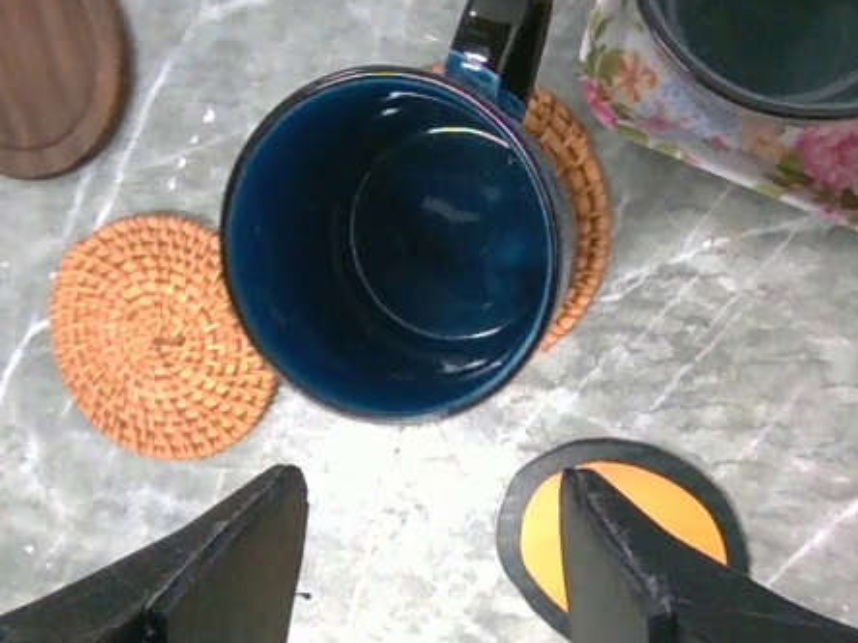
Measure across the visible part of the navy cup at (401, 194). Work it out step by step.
Real size ~ 8.4 cm
Edges: (223, 211), (554, 181)
Size in the image = sqrt((554 - 223)**2 + (211 - 181)**2) = 332 px
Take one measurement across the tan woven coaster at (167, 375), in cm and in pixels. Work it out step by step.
Real size ~ 9.7 cm
Edges: (104, 226), (201, 456)
Size in the image = sqrt((201 - 104)**2 + (456 - 226)**2) = 250 px
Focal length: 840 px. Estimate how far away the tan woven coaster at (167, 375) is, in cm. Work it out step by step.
Depth = focal length * real size / size in the image = 840 * 9.7 / 250 = 32.6 cm
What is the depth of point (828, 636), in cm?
7.1
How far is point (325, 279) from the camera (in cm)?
25.5
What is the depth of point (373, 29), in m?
0.288
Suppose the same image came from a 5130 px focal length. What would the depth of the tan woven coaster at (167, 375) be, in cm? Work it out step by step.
Depth = focal length * real size / size in the image = 5130 * 9.7 / 250 = 199.0 cm
